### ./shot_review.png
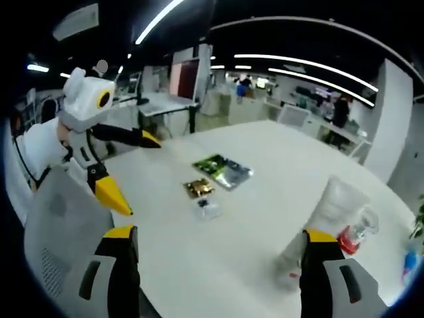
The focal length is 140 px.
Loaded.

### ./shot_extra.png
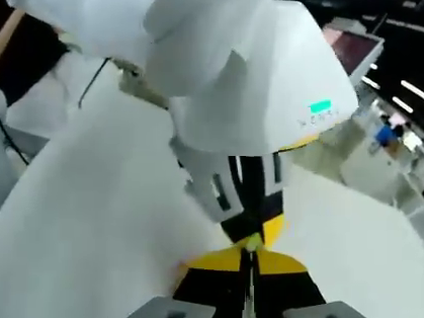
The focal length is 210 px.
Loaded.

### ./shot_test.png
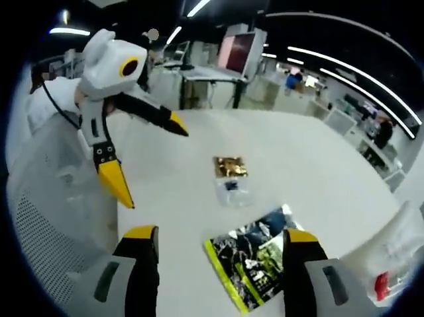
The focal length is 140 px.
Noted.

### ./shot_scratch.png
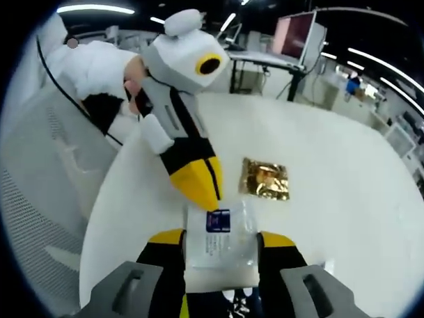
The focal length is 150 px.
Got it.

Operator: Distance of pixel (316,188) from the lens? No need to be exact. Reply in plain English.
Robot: 17 cm, roughly.
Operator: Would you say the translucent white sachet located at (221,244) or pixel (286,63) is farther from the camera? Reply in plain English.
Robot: Pixel (286,63) sits farther back.
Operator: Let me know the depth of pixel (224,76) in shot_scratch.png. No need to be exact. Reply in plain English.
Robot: That's 141 cm.
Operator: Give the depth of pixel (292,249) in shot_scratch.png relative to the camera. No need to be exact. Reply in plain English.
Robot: The depth is 7 cm.
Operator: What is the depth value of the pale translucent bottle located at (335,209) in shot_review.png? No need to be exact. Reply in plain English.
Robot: The depth is 11 cm.
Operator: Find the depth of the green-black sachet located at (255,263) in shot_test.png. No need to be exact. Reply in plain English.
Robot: It's about 15 cm away.
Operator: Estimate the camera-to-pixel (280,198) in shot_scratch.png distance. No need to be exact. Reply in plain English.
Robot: Looks like 16 cm.
